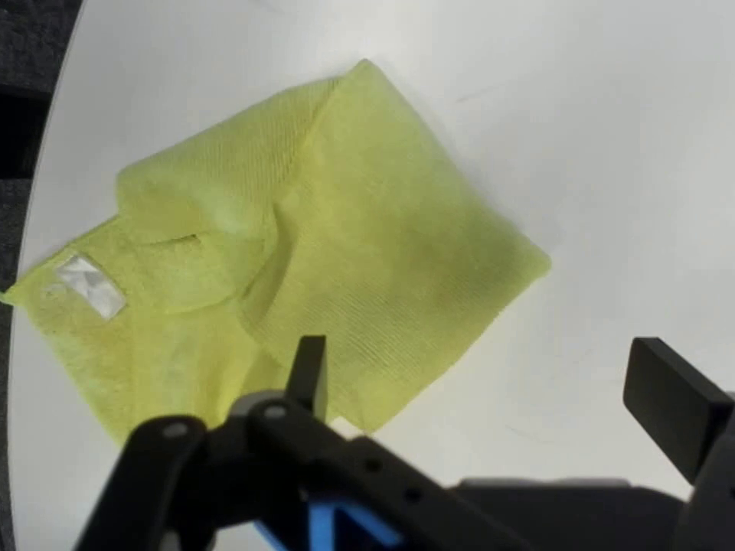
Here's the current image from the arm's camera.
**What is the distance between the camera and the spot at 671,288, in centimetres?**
Approximately 25.3 centimetres.

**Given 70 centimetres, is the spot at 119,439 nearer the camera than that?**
yes

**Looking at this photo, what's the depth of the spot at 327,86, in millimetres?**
Maybe 237 millimetres.

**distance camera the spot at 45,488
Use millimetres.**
The camera is 334 millimetres from the spot at 45,488.

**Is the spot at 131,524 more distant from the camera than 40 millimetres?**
yes

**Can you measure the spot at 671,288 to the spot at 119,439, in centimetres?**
Roughly 29.5 centimetres in a straight line.

